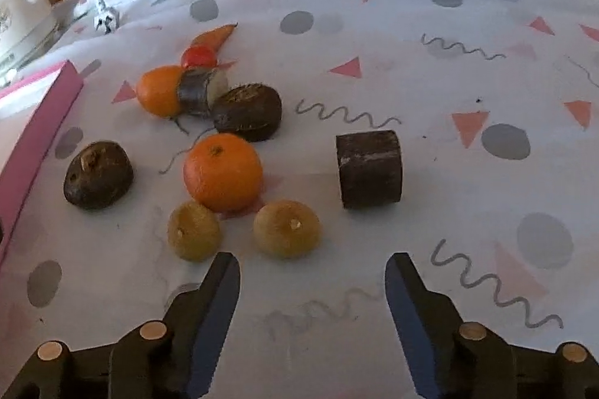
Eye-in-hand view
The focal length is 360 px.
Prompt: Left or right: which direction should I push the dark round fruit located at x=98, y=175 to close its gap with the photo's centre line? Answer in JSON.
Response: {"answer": "right"}

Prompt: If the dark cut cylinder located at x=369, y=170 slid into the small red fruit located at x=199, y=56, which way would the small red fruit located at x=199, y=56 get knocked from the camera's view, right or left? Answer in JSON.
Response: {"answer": "left"}

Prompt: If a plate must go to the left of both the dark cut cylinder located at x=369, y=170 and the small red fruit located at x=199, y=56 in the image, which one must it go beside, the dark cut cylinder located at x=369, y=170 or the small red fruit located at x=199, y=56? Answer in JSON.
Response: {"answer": "the small red fruit"}

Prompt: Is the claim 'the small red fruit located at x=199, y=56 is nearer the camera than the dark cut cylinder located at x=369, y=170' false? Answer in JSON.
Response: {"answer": "yes"}

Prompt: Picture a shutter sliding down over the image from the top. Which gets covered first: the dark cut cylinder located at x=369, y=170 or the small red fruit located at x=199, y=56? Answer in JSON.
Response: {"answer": "the small red fruit"}

